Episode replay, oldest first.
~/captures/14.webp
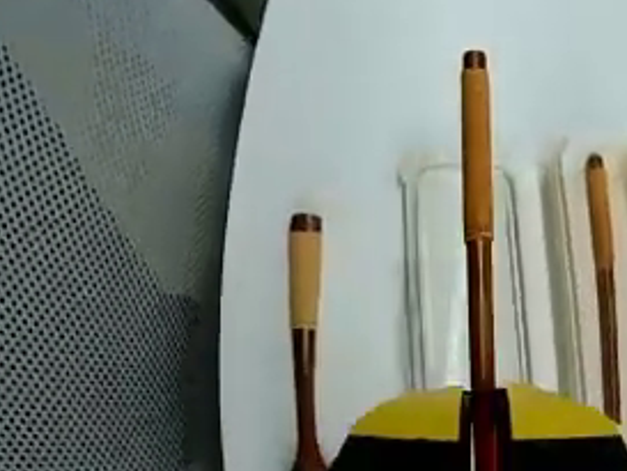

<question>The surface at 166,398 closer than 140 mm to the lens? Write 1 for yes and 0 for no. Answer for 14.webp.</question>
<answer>0</answer>
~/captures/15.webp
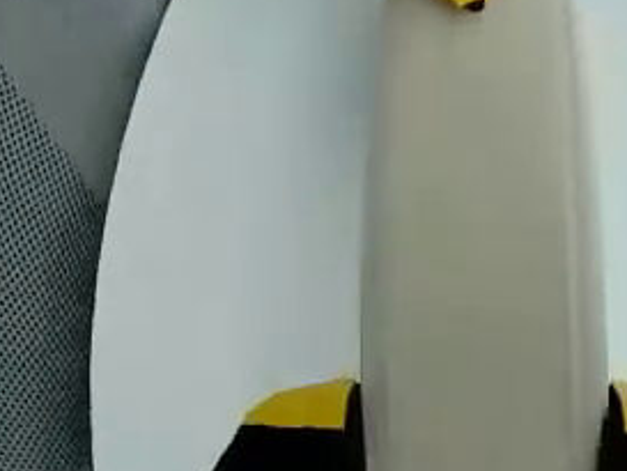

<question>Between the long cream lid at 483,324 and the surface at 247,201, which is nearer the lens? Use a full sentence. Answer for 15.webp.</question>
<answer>Between the long cream lid at 483,324 and the surface at 247,201, the nearer to the camera turns out to be the long cream lid at 483,324.</answer>
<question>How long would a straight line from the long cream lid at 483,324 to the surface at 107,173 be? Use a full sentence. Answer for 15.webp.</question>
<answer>Measured point to point, the long cream lid at 483,324 and the surface at 107,173 are 226 mm apart.</answer>
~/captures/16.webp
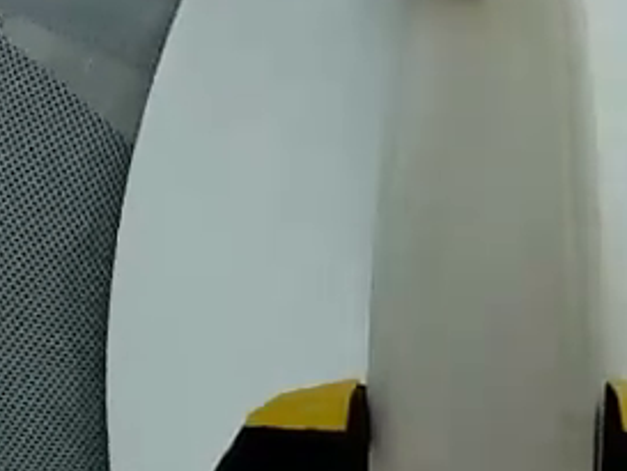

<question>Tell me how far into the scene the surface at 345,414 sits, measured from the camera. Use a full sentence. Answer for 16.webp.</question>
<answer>The distance between the lens and the surface at 345,414 is 100 mm.</answer>
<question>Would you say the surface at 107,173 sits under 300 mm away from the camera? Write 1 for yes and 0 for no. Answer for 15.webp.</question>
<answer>1</answer>
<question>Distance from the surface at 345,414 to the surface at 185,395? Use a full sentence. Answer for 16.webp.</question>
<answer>The straight-line distance between the surface at 185,395 and the surface at 345,414 is 116 mm.</answer>
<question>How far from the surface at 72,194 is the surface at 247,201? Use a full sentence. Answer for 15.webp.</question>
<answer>The distance from the surface at 247,201 to the surface at 72,194 is 104 mm.</answer>
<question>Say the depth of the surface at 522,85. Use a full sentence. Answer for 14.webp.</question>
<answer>From the lens, the surface at 522,85 is about 247 mm away.</answer>
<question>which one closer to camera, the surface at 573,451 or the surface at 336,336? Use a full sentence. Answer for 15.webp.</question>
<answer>Between the surface at 336,336 and the surface at 573,451, the nearer to the camera turns out to be the surface at 573,451.</answer>
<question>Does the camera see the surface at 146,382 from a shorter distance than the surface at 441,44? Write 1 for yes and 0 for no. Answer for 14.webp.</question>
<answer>1</answer>
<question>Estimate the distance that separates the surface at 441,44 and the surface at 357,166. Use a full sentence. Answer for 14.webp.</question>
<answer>A straight line from the surface at 441,44 to the surface at 357,166 would be 91 mm long.</answer>
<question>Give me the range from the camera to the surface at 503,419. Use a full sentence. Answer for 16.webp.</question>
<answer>The surface at 503,419 appears at a camera distance of 95 mm.</answer>
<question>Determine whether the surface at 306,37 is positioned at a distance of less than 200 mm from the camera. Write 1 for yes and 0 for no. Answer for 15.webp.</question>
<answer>0</answer>
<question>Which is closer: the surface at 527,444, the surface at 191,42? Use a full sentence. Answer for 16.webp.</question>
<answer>Depth-wise, of the surface at 527,444 and the surface at 191,42, the nearer is the surface at 527,444.</answer>
